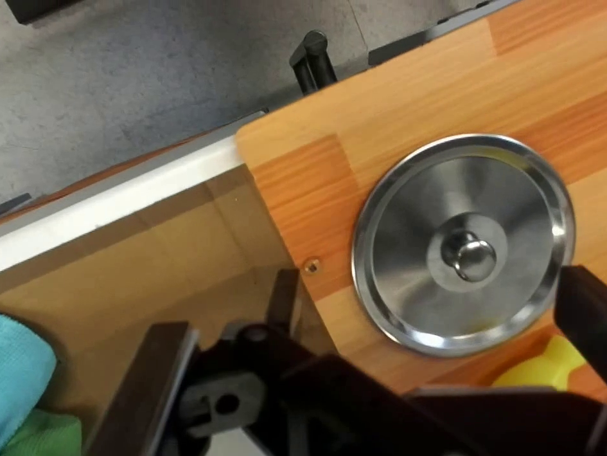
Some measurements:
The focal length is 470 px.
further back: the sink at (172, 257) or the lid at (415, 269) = the sink
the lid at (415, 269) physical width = 10 centimeters
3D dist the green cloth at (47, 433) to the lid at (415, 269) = 23 centimeters
